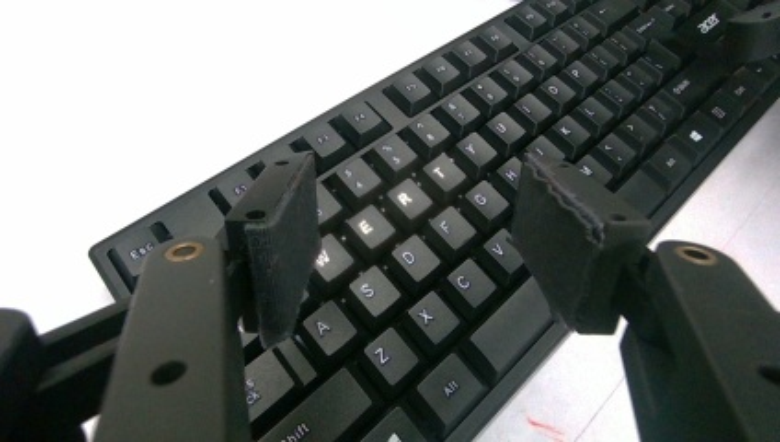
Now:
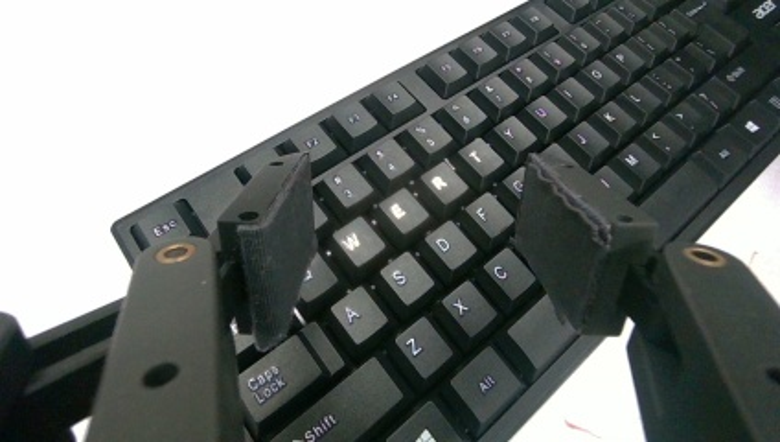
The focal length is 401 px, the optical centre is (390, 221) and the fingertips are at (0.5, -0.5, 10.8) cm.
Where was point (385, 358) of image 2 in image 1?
[355, 367]
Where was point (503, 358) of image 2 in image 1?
[466, 363]
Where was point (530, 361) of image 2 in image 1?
[492, 365]
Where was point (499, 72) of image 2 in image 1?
[461, 90]
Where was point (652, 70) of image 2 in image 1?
[604, 85]
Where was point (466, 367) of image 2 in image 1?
[431, 373]
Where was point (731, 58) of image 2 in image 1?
[677, 71]
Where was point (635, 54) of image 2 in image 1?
[589, 69]
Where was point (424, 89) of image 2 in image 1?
[390, 108]
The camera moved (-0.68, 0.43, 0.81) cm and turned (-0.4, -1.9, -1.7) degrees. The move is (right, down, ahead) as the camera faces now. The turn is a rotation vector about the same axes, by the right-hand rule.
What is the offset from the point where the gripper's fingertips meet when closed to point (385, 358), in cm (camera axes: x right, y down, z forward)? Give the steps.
Match in image 1: (355, 367)
Lens distortion: small
Corrected for the turn = (355, 367) rotated by (0.4, 1.9, 1.7) degrees = (364, 363)
Disparity in x = 364 − 385 = -21 px
Pixels from centre = 364 − 390 = -26 px
Depth = (focal length × move right − pixels from centre × move ahead) / disparity = (401 × (-0.68) − (-26) × 0.81) / (-21) = (-272.68 − (-21.06)) / (-21) = -251.62 / (-21) = 12.0 cm
Right of the camera = (x − centre x) × depth / focal length = (385 − 390) × 12.0 / 401 = -0.1 cm
Down from the camera = (y − centre y) × depth / focal length = (358 − 221) × 12.0 / 401 = 4.1 cm
Offset = (right, down, depth) − fingertips = (-0.1, 4.1, 12.0) − (0.5, -0.5, 10.8) = (-0.6, 4.6, 1.2) cm
Between the fingers? no
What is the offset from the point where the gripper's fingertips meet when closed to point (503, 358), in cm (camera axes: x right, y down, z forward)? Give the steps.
Match in image 1: (466, 363)
Lens distortion: small
Corrected for the turn = (466, 363) rotated by (0.4, 1.9, 1.7) degrees = (475, 363)
Disparity in x = 475 − 503 = -28 px
Pixels from centre = 475 − 390 = 85 px
Depth = (focal length × move right − pixels from centre × move ahead) / disparity = (401 × (-0.68) − 85 × 0.81) / (-28) = (-272.68 − 68.85) / (-28) = -341.53 / (-28) = 12.2 cm
Right of the camera = (x − centre x) × depth / focal length = (503 − 390) × 12.2 / 401 = 3.4 cm
Down from the camera = (y − centre y) × depth / focal length = (358 − 221) × 12.2 / 401 = 4.2 cm
Offset = (right, down, depth) − fingertips = (3.4, 4.2, 12.2) − (0.5, -0.5, 10.8) = (2.9, 4.7, 1.4) cm
Between the fingers? no
